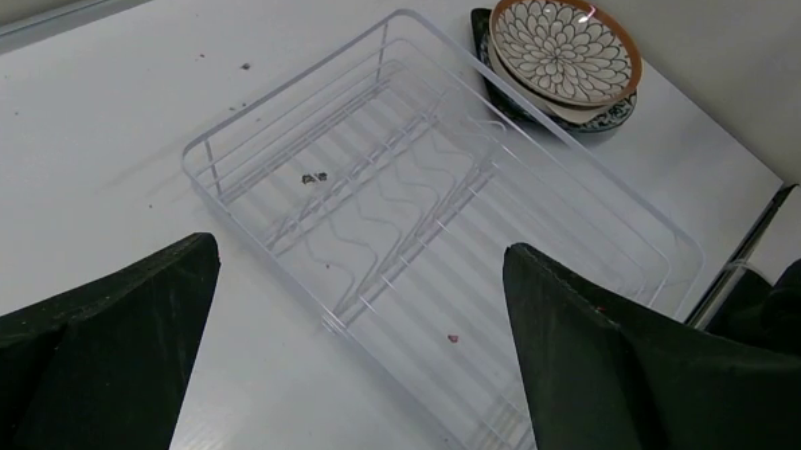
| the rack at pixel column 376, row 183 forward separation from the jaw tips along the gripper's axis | 30.0 centimeters |
